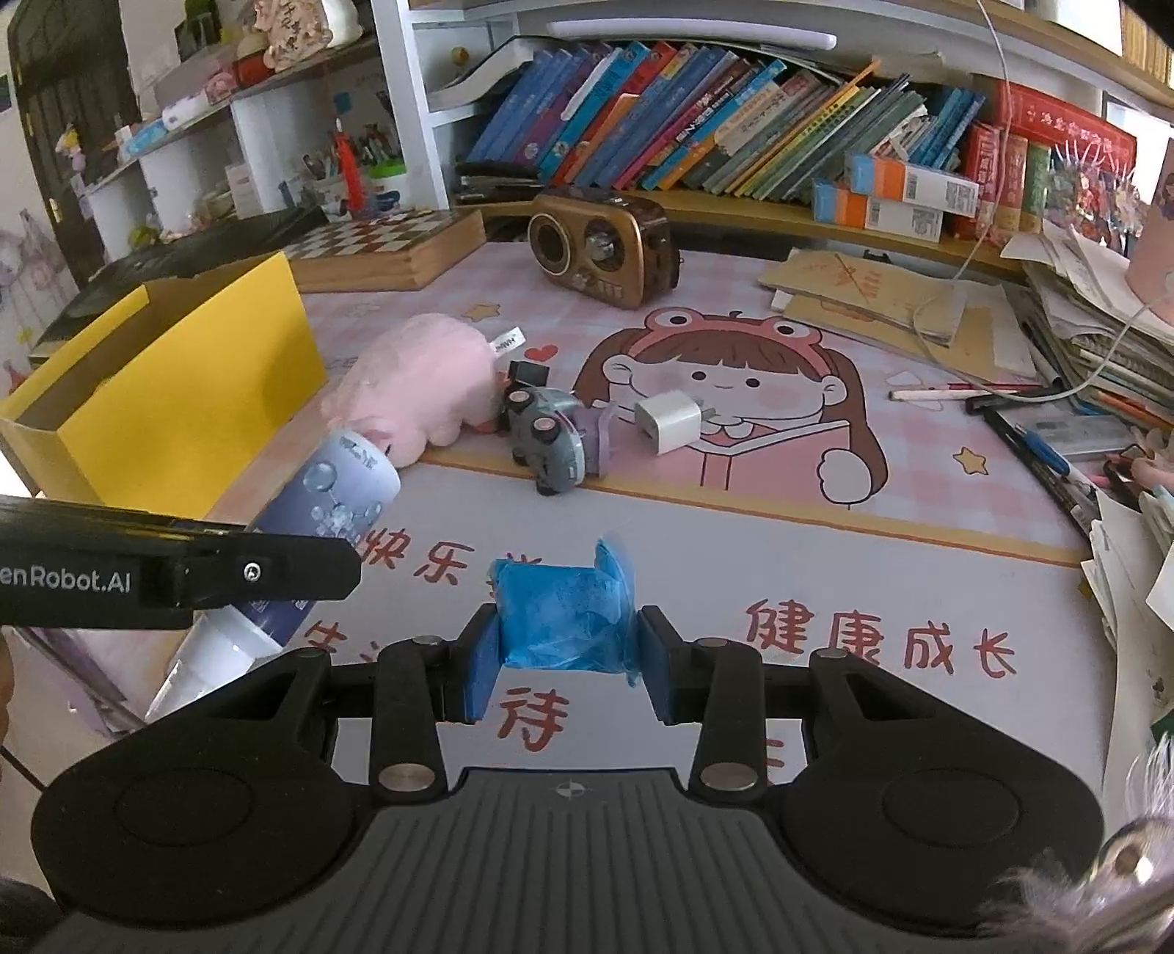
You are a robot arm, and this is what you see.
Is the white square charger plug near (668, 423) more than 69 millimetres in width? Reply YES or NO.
NO
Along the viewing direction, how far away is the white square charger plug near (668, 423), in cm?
About 29 centimetres
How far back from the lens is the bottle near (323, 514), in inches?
About 6 inches
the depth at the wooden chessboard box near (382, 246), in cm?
About 52 centimetres
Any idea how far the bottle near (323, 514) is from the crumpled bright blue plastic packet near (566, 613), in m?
About 0.08 metres
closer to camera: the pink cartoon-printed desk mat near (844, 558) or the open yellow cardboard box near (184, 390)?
The pink cartoon-printed desk mat
